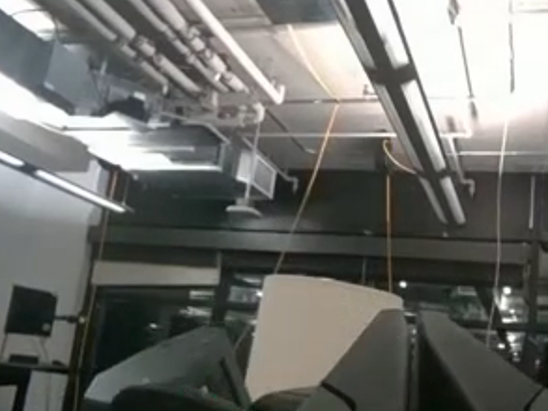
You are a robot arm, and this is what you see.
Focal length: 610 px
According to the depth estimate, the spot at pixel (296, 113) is 4.3 m from the camera.
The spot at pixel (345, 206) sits 4.9 m from the camera.
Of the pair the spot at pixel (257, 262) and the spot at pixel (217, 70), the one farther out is the spot at pixel (257, 262).
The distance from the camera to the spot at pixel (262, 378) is 0.6 m.
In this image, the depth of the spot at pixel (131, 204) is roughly 5.4 m.
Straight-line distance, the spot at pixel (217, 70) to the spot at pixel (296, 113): 0.8 m.
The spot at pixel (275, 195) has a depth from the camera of 5.1 m.
